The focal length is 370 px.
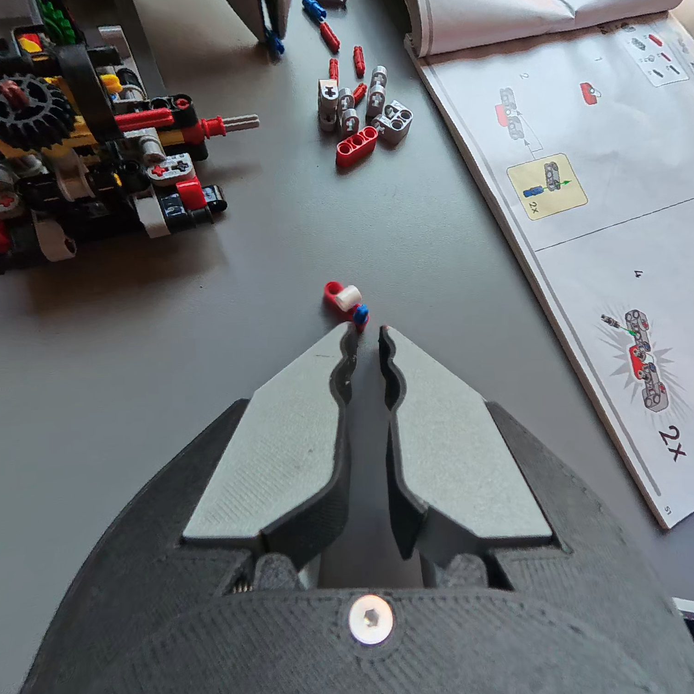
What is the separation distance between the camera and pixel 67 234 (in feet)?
0.464

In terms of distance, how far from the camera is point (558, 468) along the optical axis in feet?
0.241

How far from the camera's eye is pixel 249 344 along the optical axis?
0.152m

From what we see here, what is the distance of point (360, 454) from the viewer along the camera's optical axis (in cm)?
14.3

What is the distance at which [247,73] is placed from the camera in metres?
0.192

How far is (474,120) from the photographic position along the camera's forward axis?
0.194 meters

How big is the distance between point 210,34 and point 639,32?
0.834ft

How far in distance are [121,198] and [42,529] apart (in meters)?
0.114

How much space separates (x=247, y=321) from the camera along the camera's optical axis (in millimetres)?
155

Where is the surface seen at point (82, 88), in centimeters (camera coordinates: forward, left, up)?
(11.6, 7.5, 7.4)

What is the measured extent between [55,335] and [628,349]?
0.241m

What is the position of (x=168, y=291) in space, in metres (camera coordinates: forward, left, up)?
(0.155, 0.071, 0.022)

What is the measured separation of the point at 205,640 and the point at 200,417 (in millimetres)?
102

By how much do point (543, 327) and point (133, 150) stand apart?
18.3cm

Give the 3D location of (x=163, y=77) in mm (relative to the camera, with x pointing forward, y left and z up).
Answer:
(186, 85, 125)

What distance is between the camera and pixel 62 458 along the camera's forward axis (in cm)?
13.3

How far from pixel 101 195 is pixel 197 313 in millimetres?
49

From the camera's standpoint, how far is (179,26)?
0.196 m
